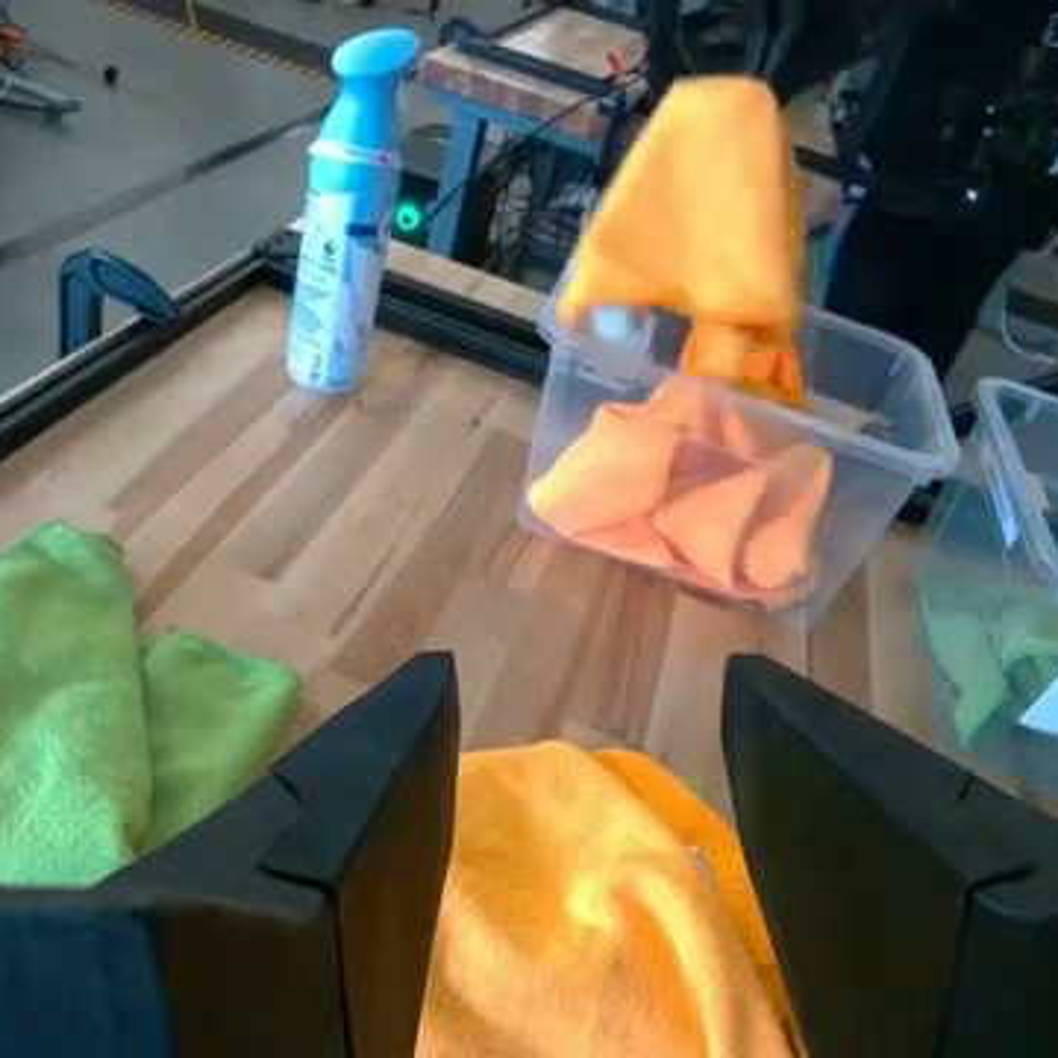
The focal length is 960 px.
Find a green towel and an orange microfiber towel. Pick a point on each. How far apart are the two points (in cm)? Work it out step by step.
Green towel: at (22, 745), depth ≈ 38.7 cm
Orange microfiber towel: at (689, 251), depth ≈ 56.0 cm
Gap in the image plane ≈ 39.6 cm
Depth gap = 56.0 − 38.7 = 17.3 cm
Total distance = √(gap in the image plane² + depth gap²) = √(39.6² + 17.3²) = 43.2 cm
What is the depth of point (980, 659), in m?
0.561
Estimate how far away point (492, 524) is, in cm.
63.3
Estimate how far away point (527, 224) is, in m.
2.775
